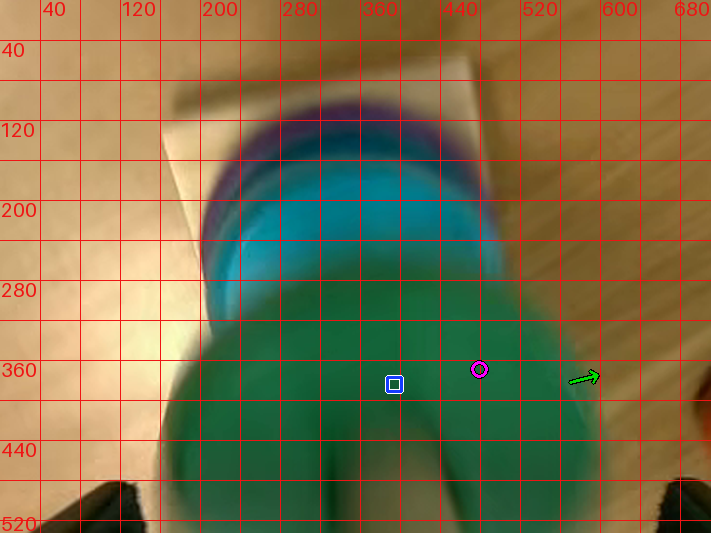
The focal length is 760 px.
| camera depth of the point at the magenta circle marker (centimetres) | 11 |
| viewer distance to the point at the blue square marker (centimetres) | 11 |
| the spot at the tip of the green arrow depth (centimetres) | 26 |
